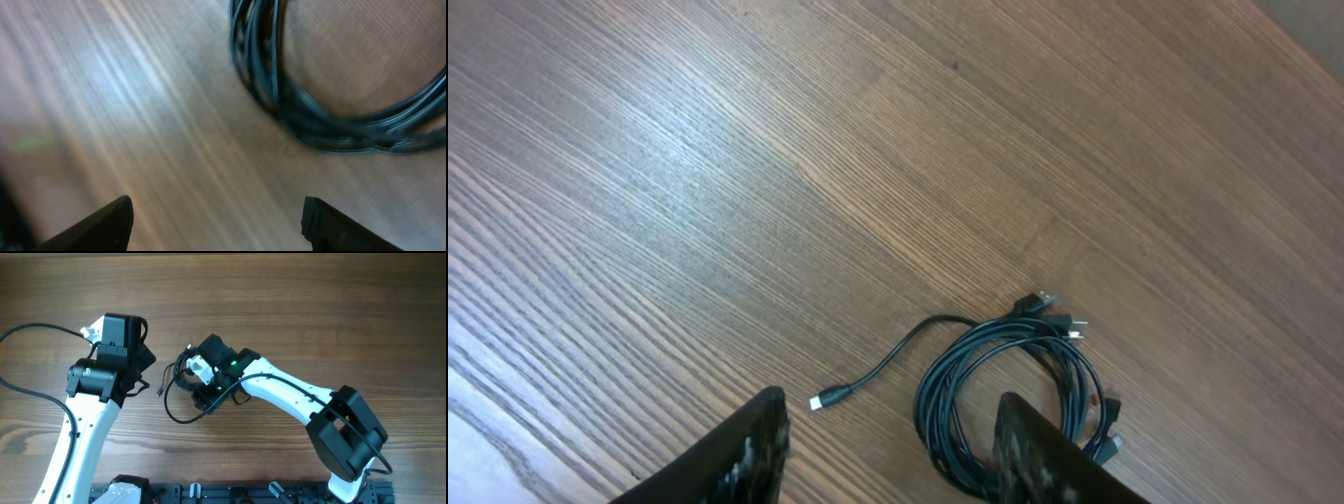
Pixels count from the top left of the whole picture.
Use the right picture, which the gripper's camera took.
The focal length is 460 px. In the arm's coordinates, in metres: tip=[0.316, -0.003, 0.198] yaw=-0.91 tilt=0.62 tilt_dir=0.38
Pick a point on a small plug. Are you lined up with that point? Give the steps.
Small plug: pixel (818, 403)
Where the gripper would land if lowered straight down: (834, 345)
Error right in the image ~ -0.009 m
Error up in the image ~ -0.037 m
Image right, in the arm's axes = (cos(yaw), sin(yaw)) = (cos(-0.91), sin(-0.91)) = (0.614, -0.790)
Image up, in the arm's axes = (-sin(yaw), cos(yaw)) = (0.790, 0.614)
Move = error right * image right + error up * image up = -0.009 * (0.614, -0.790) + (-0.037) * (0.790, 0.614) = (-0.035, -0.016) m
Target = tip + move = (0.316, -0.003) + (-0.035, -0.016) = (0.281, -0.019) m
Length of the move = sqrt((-0.035)**2 + (-0.016)**2) = 0.038 m
Lined up (within 0.02 m)? 0.038 >= 0.02, so no
